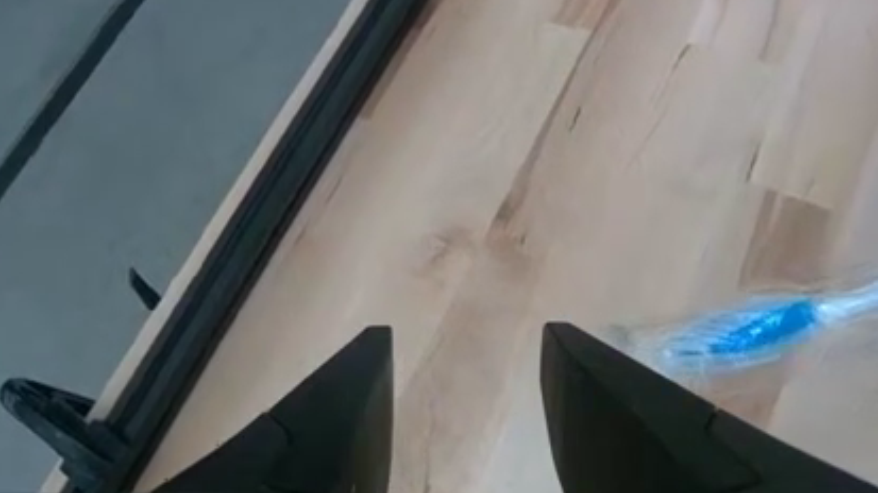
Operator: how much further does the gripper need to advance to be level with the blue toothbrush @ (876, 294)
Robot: 3.7 cm
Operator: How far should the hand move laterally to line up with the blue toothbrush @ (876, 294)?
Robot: 9.0 cm right
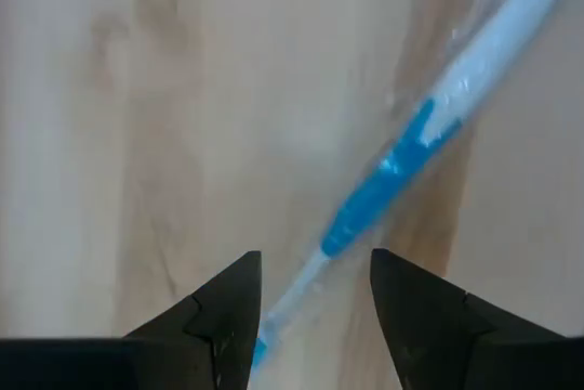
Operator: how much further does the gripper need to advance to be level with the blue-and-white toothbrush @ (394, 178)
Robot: 1.6 cm
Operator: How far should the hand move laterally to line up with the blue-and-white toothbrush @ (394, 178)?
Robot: 2.5 cm right
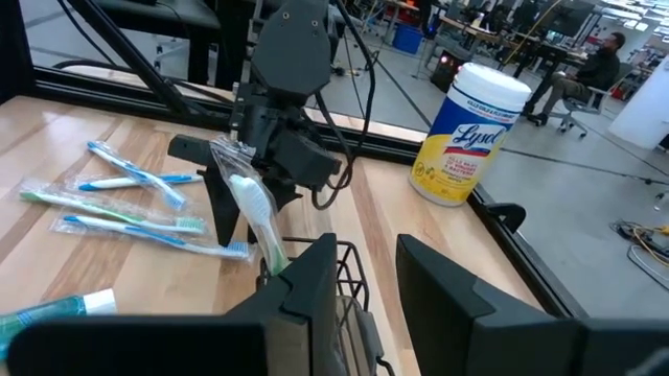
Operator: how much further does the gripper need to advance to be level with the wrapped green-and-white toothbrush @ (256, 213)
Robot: 7.2 cm
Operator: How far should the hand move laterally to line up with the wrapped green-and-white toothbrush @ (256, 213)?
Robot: 5.3 cm left
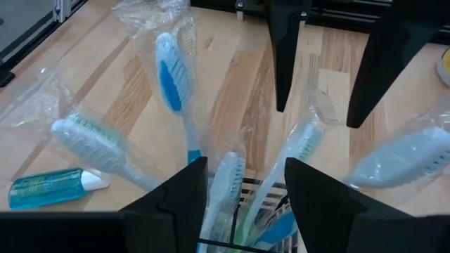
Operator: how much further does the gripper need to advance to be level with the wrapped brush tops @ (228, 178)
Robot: 1.7 cm
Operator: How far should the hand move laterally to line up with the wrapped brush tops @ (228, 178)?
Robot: 0.8 cm left
